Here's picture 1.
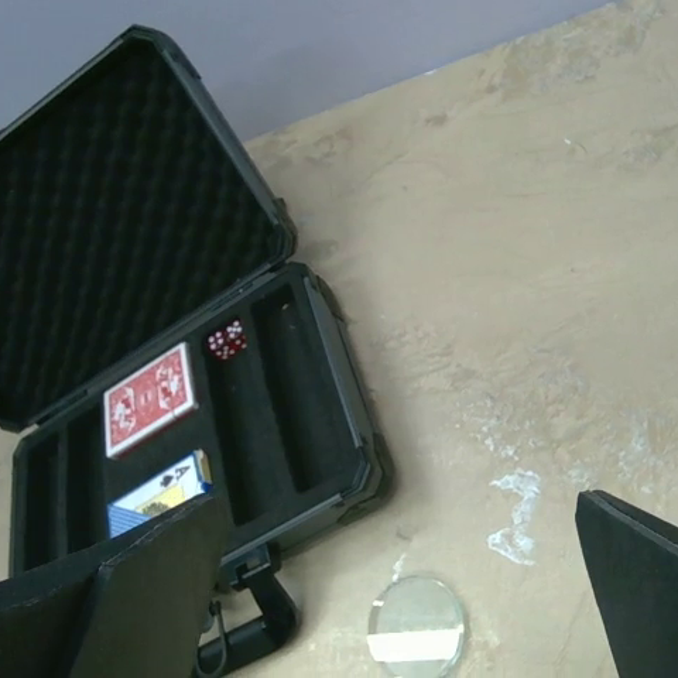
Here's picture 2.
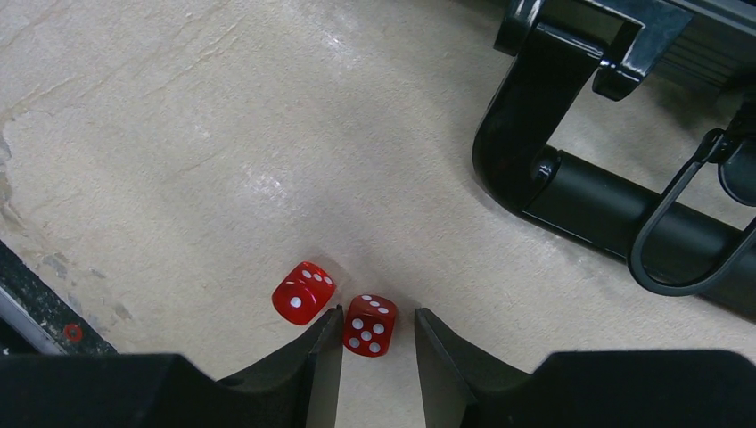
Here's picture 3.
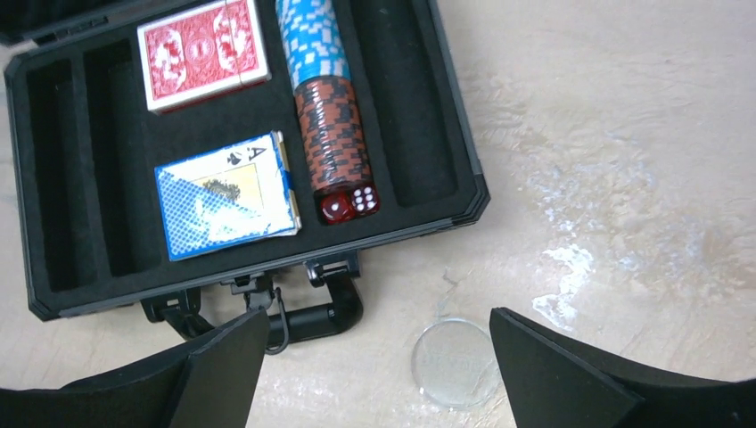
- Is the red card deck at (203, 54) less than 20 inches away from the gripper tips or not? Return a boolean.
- true
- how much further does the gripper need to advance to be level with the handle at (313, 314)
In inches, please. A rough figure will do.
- roughly 3 inches
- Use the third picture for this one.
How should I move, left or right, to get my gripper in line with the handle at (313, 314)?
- left
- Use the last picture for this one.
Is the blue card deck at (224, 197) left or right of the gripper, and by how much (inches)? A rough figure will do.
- left 4 inches
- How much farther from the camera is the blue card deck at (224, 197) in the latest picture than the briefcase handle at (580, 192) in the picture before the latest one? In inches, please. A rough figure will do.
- 5 inches
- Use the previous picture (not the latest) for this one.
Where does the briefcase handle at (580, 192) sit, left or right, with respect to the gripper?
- right
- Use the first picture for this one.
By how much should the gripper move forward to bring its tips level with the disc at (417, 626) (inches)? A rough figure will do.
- roughly 3 inches
